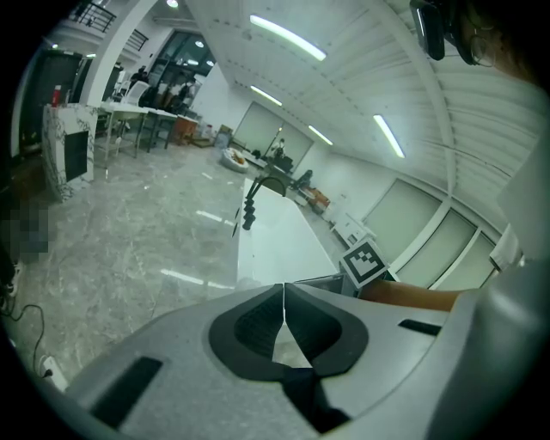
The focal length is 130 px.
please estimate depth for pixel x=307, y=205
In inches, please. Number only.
184.6
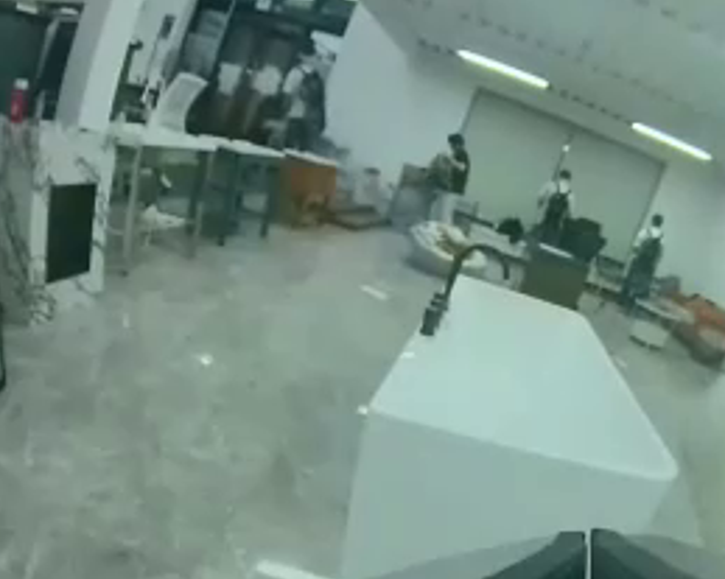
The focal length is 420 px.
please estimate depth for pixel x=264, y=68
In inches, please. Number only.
304.7
